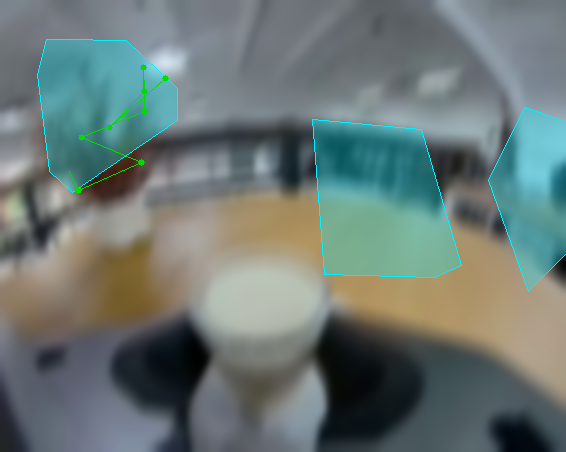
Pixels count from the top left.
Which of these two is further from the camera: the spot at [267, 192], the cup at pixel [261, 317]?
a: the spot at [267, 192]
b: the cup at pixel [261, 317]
a
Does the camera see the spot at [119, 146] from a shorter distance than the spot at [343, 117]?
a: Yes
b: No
a
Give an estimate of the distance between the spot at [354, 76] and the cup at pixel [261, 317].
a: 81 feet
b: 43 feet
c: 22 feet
c
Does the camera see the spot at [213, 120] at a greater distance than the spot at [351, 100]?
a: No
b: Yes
a
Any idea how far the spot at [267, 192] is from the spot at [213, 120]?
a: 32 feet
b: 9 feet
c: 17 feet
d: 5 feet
c
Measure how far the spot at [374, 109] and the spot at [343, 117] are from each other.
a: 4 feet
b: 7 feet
a
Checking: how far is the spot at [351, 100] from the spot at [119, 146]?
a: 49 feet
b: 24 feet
b
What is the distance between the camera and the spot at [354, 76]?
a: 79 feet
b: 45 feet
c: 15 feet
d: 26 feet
c
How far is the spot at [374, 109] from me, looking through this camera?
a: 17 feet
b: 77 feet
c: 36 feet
a
